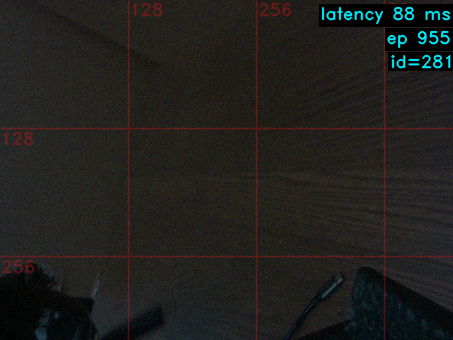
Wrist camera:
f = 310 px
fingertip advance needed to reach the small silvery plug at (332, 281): 14.9 cm
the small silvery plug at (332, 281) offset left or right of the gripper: right by 12.0 cm
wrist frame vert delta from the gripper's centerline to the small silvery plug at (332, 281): down by 14.7 cm
